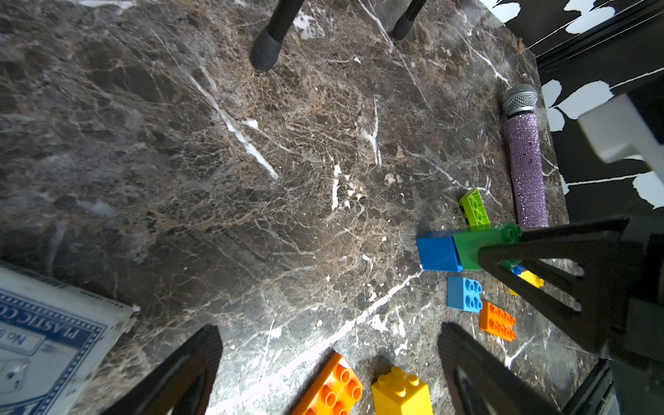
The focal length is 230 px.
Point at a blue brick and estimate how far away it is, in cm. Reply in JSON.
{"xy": [464, 288], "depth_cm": 25.2}
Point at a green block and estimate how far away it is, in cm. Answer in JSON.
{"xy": [501, 235], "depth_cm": 19.0}
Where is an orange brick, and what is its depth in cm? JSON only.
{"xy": [333, 395], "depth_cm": 16.1}
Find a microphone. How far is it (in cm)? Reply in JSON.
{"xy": [519, 98], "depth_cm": 40.4}
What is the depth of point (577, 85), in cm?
61.4
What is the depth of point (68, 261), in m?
0.112
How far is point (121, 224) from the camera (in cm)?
12.5
